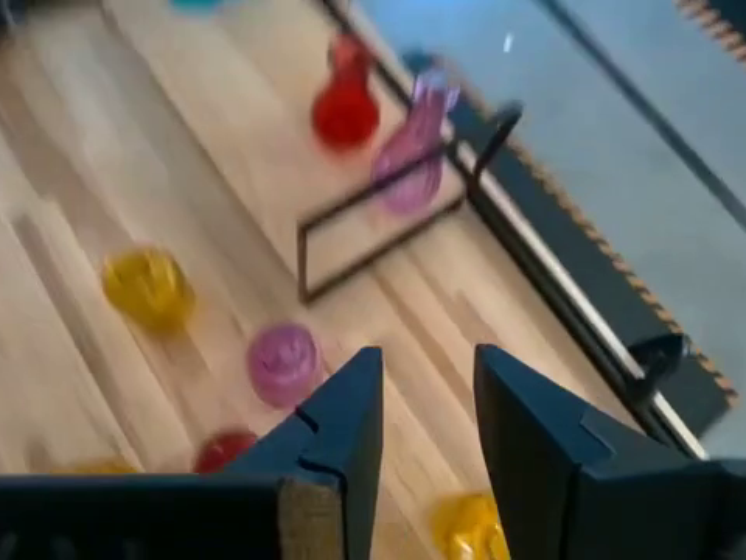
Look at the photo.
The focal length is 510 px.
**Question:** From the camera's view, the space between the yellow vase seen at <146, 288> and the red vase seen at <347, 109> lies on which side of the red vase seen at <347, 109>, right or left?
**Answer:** left

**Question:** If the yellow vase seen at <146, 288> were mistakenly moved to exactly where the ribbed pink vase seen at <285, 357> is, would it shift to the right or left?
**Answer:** right

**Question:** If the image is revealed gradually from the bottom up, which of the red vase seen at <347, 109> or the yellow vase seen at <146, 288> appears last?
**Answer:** the red vase

